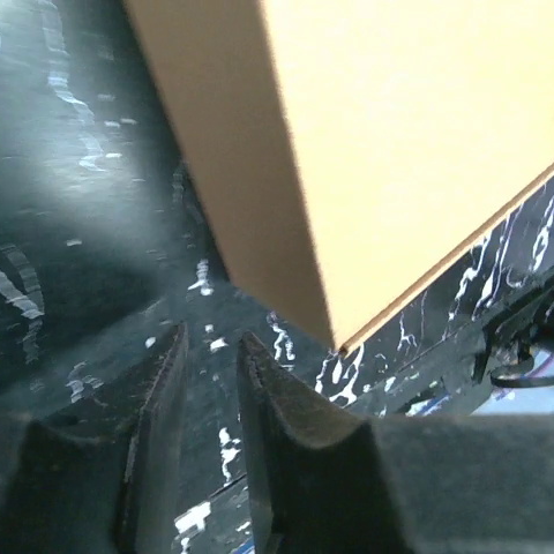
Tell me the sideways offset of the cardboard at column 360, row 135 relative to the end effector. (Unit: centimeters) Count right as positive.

+4

